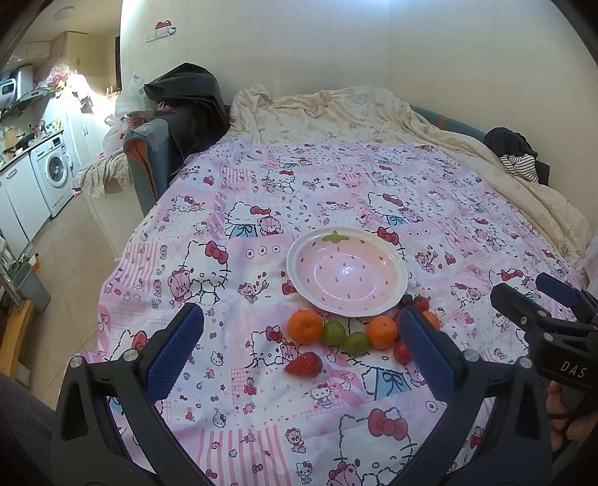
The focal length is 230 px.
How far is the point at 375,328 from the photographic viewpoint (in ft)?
0.87

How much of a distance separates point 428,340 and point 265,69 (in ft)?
5.67

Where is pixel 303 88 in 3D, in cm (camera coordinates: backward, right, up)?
(-141.1, 2.0, 109.6)

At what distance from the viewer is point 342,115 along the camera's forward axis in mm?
1285

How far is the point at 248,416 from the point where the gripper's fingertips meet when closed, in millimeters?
171

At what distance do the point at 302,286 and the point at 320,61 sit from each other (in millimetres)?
1707

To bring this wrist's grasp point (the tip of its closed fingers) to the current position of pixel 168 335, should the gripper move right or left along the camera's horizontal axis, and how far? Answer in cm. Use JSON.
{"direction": "left", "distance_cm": 5.3}

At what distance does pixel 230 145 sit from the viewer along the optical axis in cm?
70.3

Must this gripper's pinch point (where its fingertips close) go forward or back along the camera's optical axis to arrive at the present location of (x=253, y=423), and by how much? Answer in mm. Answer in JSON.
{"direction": "forward", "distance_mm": 46}

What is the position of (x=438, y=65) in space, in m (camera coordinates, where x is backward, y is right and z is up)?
(-0.985, 0.913, 1.158)

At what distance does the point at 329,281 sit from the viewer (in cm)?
36.6

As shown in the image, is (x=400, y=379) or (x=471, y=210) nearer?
(x=400, y=379)

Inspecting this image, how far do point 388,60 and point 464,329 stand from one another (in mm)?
2022

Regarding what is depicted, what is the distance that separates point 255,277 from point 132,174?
0.42m

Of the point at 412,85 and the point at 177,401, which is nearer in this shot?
the point at 177,401

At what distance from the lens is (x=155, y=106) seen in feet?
2.79

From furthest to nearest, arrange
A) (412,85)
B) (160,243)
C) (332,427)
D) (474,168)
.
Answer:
(412,85) → (474,168) → (160,243) → (332,427)

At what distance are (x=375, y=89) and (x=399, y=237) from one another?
147.5cm

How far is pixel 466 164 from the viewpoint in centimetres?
77.6

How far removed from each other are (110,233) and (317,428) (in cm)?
101.2

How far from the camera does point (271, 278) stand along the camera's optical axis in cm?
34.9

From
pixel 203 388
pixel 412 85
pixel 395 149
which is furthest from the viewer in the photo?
pixel 412 85

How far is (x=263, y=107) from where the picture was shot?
130.0 cm

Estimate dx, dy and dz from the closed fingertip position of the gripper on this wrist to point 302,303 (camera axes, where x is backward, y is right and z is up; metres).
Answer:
(-0.182, 0.003, -0.053)

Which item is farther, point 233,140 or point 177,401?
point 233,140

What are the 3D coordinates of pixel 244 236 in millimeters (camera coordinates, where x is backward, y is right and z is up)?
(-400, -99, 5)

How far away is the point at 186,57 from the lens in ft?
3.40
